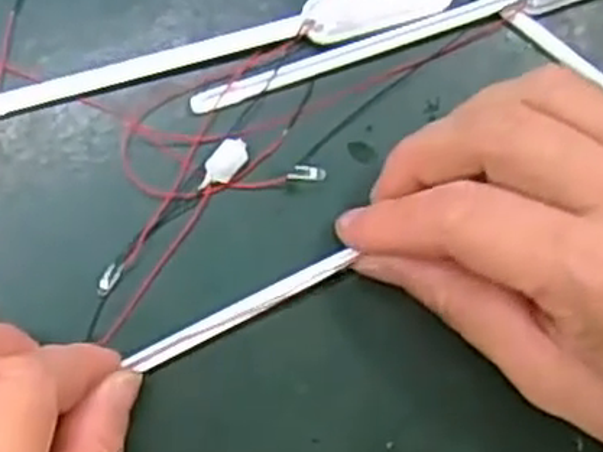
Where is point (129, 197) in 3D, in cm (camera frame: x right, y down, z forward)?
(-4.8, -0.8, 27.3)

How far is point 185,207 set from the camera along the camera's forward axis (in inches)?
10.83

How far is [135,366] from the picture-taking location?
26.2cm

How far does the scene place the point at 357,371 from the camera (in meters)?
0.276

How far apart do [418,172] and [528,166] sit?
3.2cm

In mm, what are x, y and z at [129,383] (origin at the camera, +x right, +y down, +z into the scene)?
(-45, 42, 254)

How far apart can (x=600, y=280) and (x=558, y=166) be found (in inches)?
1.22

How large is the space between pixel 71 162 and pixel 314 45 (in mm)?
77

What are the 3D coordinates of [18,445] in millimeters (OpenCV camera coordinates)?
(-61, 47, 205)

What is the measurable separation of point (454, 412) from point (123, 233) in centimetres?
10.9

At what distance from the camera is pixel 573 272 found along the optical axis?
0.220 metres

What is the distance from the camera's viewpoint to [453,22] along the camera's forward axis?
0.944 ft

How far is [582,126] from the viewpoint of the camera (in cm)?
23.6

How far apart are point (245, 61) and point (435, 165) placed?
0.218 feet

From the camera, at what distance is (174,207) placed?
0.275 metres

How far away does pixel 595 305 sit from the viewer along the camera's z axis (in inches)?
8.63

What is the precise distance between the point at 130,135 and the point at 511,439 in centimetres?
14.2

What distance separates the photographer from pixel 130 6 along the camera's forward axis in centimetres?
27.9
